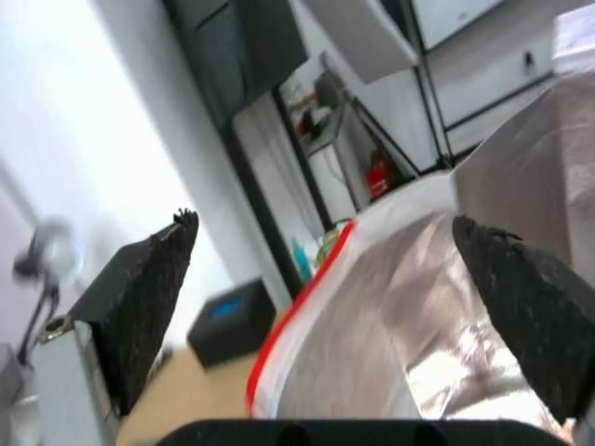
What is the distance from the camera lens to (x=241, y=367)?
29.61 inches

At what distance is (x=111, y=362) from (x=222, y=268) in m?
0.79

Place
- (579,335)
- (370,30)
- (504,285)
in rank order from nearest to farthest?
(579,335) → (504,285) → (370,30)

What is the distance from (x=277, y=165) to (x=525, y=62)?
95.43 inches

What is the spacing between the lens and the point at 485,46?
2446 mm

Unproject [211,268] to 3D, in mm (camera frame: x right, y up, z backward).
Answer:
(-246, -98, -856)

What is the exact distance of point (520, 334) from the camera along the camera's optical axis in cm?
8.6

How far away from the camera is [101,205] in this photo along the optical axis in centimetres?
84.3

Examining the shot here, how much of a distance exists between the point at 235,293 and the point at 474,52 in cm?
261.8

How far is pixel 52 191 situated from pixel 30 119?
0.15 m

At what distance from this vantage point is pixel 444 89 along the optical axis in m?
2.62

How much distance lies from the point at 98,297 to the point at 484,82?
3103mm

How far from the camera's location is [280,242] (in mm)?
957

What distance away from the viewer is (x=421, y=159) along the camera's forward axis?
9.414ft

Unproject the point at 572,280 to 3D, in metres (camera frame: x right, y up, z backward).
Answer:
(0.071, -0.011, -0.078)

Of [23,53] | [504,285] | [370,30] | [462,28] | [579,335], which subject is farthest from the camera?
[462,28]

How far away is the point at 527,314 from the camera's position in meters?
0.08

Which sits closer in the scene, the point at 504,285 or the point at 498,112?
the point at 504,285

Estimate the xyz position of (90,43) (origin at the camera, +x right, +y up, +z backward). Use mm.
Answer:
(-470, 304, -675)

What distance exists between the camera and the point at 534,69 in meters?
2.44

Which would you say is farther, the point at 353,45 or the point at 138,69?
the point at 353,45

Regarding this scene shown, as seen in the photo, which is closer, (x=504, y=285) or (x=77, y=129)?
(x=504, y=285)
